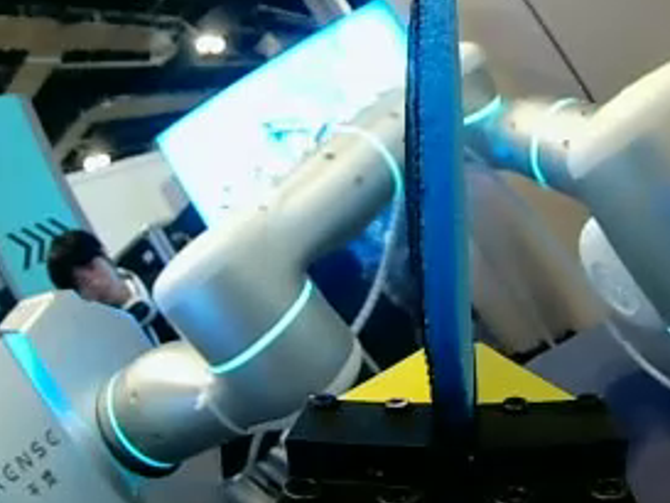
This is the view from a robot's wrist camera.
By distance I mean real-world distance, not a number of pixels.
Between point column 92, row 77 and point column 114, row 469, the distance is 6.210 metres.
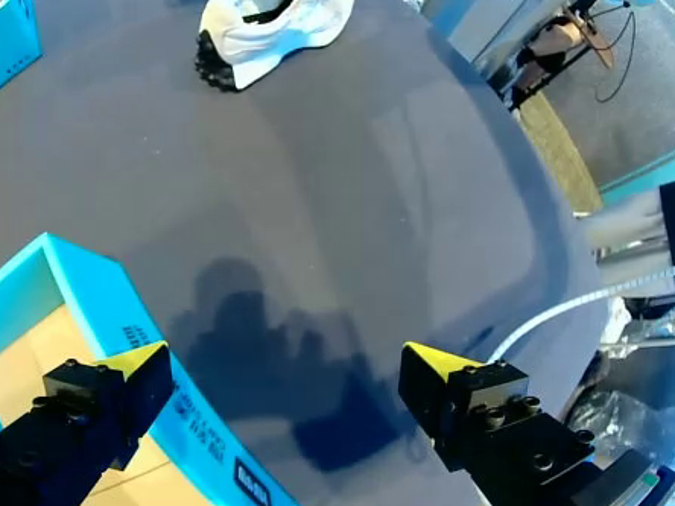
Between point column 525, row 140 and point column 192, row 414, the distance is 0.628 metres.
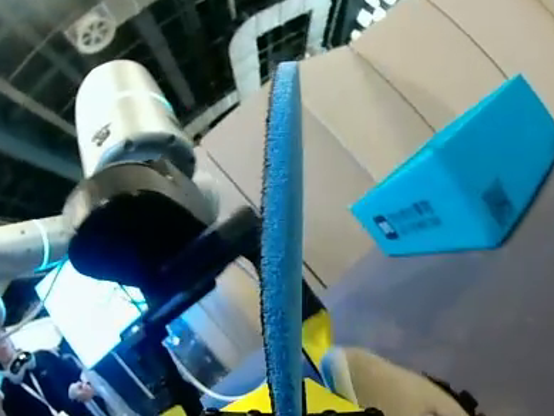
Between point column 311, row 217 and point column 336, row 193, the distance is 0.219 metres.
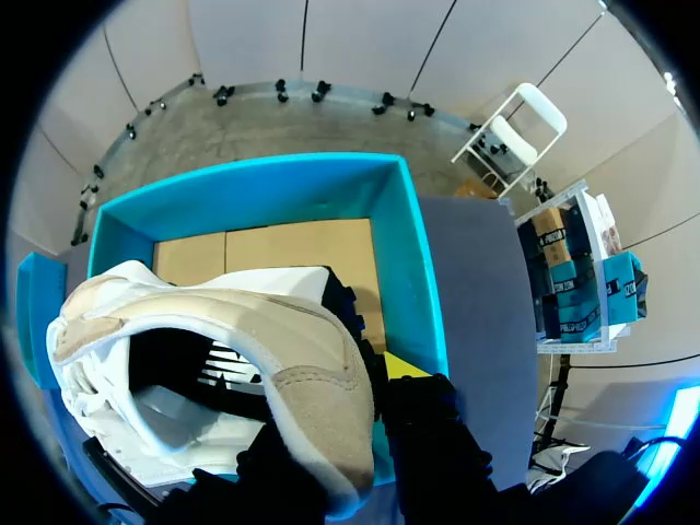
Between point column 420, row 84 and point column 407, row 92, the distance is 0.130 metres.
